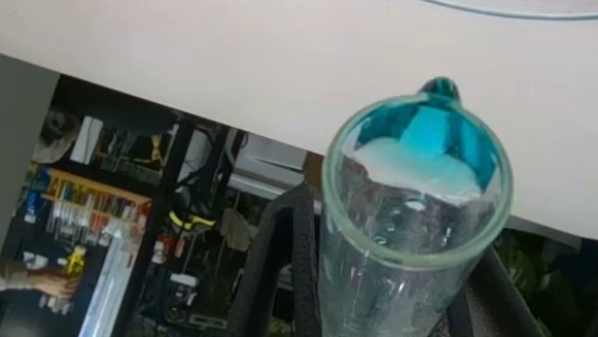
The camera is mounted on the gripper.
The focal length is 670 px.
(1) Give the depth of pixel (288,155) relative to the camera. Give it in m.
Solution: Close to 2.758 m.
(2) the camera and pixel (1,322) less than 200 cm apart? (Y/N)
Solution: N
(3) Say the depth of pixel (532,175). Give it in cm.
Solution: Roughly 37.9 cm.
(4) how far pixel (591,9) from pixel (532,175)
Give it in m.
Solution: Around 0.279 m, point to point.
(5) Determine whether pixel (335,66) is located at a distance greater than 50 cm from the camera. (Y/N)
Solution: N
